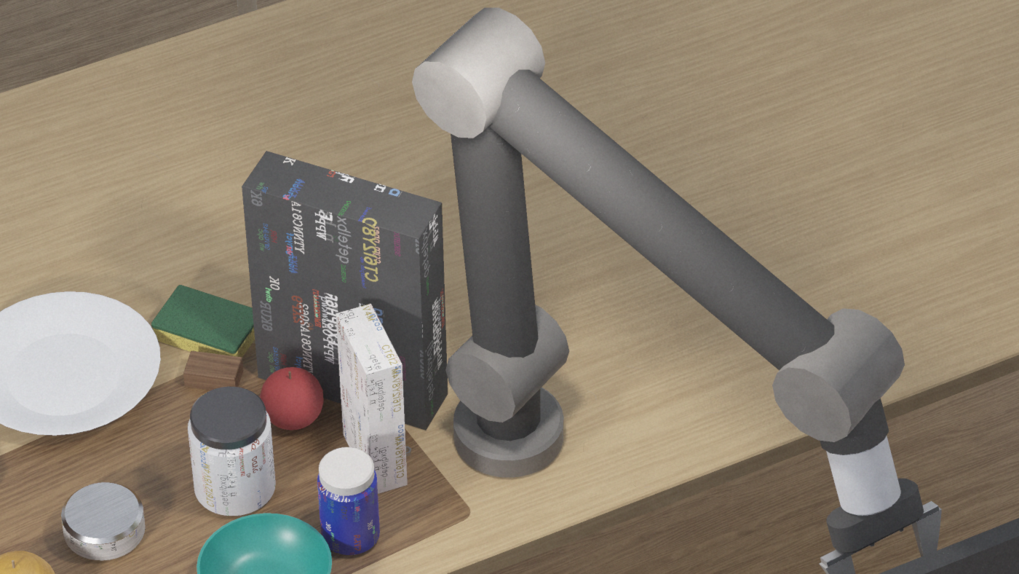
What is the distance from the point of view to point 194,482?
3.781 metres

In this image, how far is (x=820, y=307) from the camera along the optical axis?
399.2 cm

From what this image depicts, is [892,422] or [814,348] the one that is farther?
[892,422]

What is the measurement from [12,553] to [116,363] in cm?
34.3

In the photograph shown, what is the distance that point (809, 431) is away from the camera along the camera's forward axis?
3485 millimetres

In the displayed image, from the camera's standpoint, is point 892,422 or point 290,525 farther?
point 892,422

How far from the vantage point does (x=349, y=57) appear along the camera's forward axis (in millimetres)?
4289

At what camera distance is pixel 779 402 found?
3.486m

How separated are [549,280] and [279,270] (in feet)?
1.224

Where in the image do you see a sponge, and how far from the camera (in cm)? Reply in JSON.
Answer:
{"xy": [204, 323], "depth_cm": 394.6}

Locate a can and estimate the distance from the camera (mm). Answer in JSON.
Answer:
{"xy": [102, 521], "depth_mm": 3736}

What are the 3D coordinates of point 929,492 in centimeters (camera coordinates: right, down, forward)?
(53.8, 26.3, 462.5)

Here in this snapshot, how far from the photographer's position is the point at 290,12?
171.17 inches

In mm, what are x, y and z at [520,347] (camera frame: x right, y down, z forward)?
(11, 63, 3717)

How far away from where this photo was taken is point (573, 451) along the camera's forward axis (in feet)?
12.614

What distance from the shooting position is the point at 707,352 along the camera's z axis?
394.6cm

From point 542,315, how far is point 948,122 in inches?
27.06

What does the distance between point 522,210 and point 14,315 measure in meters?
0.671
